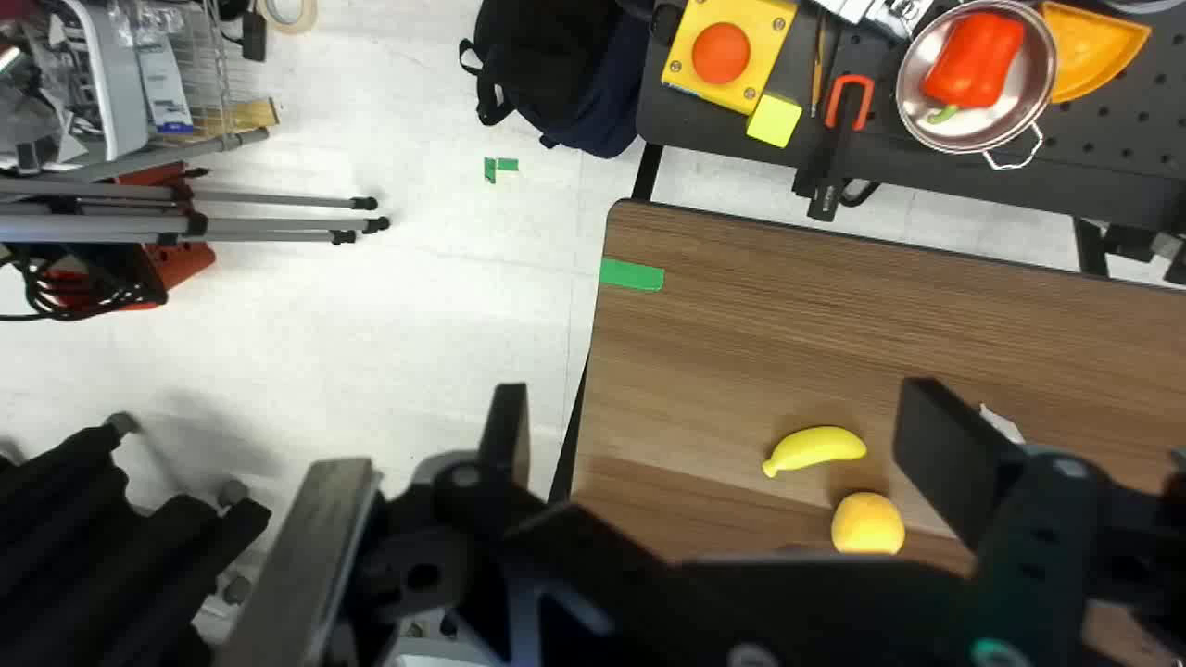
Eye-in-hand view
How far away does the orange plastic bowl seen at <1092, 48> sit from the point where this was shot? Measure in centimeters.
49.4 cm
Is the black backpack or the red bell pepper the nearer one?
the red bell pepper
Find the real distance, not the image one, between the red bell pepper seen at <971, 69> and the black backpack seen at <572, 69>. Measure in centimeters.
56.6 cm
